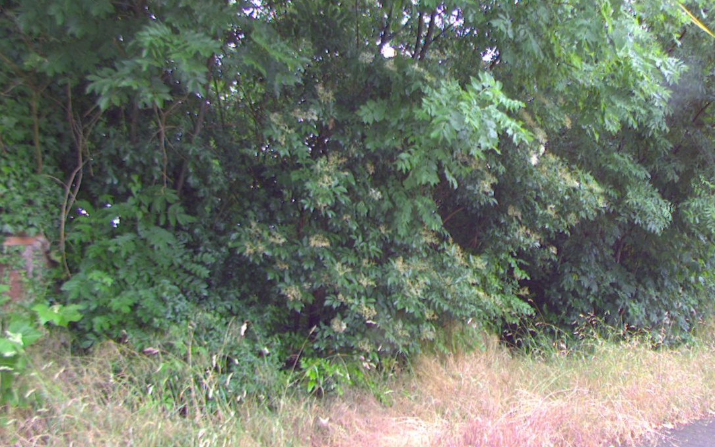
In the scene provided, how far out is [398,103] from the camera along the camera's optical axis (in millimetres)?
4504

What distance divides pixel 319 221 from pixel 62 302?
76.3 inches

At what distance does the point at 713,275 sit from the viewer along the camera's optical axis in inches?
391

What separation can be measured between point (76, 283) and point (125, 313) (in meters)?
0.39

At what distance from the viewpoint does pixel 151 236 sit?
4.35 m

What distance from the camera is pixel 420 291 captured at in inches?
213

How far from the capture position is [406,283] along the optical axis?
5.36 m

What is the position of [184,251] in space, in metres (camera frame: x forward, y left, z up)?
(4.81, 1.24, -0.20)

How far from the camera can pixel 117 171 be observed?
14.7ft

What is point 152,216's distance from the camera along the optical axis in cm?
460

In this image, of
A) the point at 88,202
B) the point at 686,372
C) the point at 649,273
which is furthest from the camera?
the point at 649,273

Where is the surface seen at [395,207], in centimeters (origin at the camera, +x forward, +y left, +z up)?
(518, -31, 11)

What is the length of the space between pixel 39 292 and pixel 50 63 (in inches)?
53.6

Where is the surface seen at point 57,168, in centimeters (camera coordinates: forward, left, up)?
(449, 196, 34)

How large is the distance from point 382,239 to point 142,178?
182 cm

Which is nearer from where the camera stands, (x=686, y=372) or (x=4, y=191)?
(x=4, y=191)

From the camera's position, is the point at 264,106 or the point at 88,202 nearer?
the point at 88,202

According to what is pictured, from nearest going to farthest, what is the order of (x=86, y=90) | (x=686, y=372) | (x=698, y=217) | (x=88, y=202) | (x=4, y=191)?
(x=86, y=90), (x=4, y=191), (x=88, y=202), (x=686, y=372), (x=698, y=217)

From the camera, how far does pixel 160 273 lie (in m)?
4.63

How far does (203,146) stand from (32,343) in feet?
5.37

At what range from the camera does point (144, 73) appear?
3.64 m

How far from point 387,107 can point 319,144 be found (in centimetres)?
87

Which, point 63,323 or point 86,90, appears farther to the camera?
point 63,323
